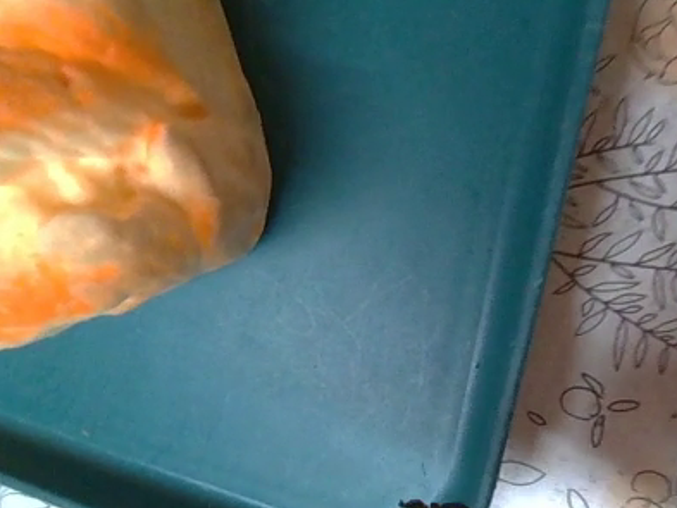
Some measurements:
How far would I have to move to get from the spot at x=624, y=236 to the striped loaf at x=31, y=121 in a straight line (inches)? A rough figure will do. 4 in.
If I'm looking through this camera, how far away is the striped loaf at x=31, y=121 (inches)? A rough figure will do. 4 in.
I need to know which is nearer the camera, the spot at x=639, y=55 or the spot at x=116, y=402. The spot at x=639, y=55.
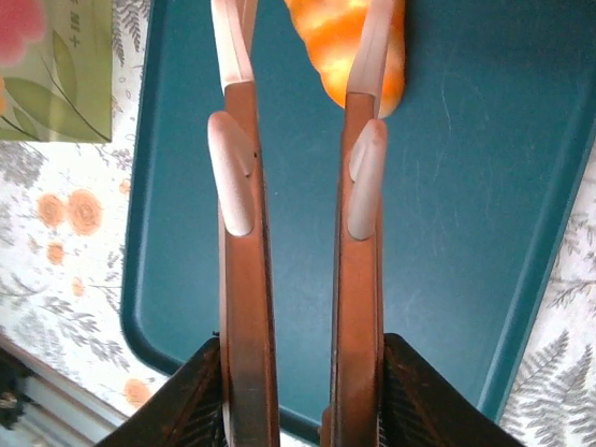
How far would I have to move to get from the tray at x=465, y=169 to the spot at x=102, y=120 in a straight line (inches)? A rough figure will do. 10 in.
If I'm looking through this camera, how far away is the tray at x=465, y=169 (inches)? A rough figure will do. 9 in.
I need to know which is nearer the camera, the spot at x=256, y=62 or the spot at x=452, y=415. The spot at x=452, y=415.
